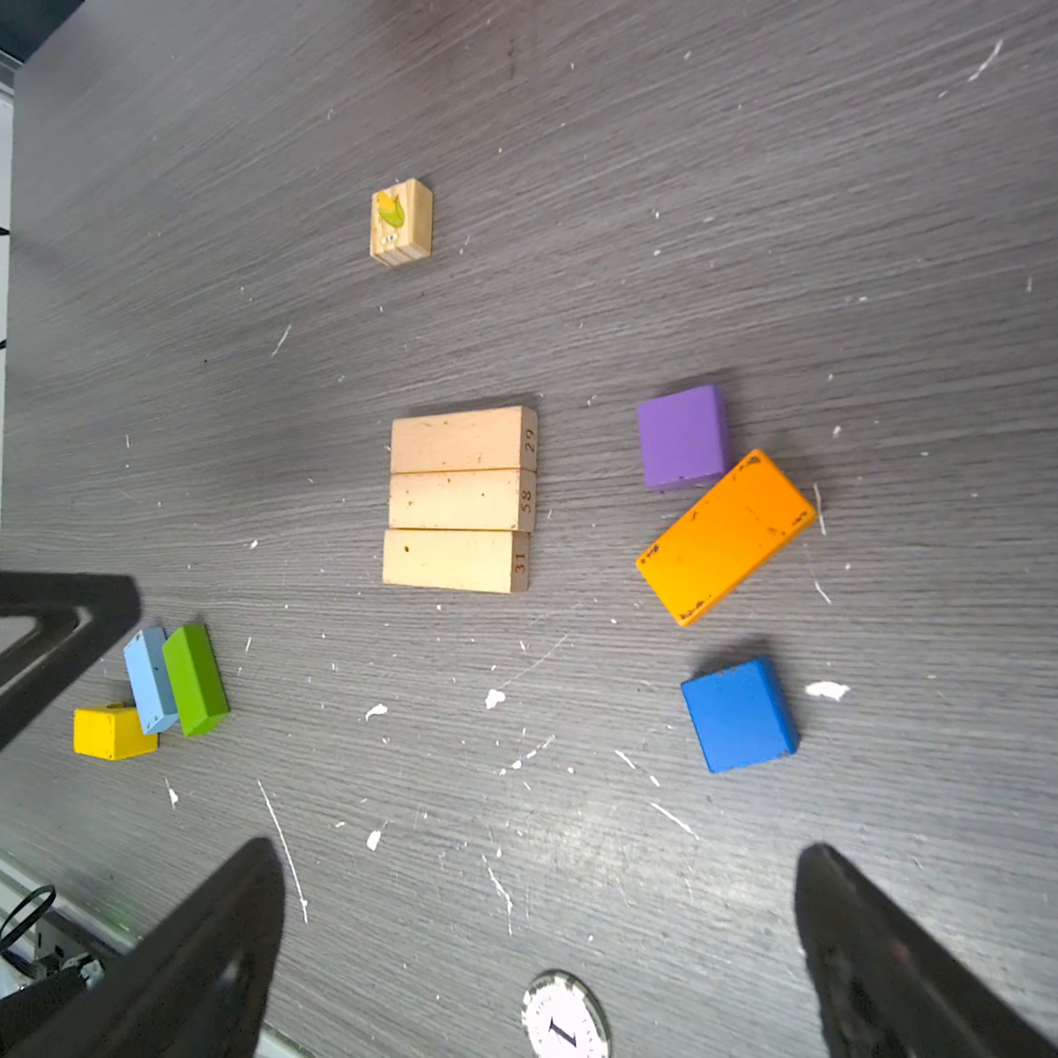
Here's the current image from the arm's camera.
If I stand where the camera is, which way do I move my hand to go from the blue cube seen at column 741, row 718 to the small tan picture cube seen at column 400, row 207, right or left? left
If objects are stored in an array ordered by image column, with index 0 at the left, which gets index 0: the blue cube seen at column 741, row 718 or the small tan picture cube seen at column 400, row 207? the small tan picture cube
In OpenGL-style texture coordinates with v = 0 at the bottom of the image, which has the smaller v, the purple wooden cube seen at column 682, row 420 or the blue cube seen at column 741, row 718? the blue cube
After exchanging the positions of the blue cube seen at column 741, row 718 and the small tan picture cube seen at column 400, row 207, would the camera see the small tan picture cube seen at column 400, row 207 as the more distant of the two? no
